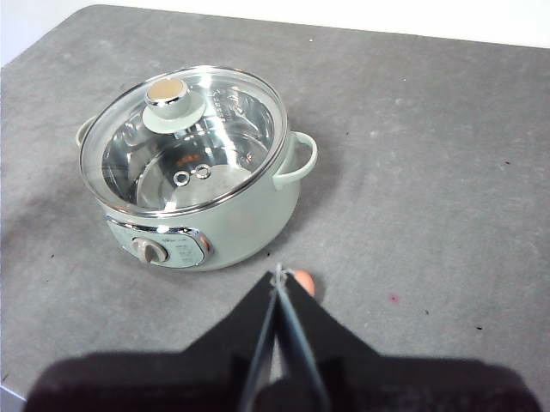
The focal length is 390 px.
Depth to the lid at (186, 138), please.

Close to 51.8 centimeters.

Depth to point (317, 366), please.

Close to 7.4 centimeters.

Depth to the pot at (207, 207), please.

Close to 37.9 centimeters.

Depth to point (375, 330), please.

Close to 41.9 centimeters.

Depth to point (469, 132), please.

Close to 56.3 centimeters.

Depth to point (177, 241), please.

Close to 39.8 centimeters.

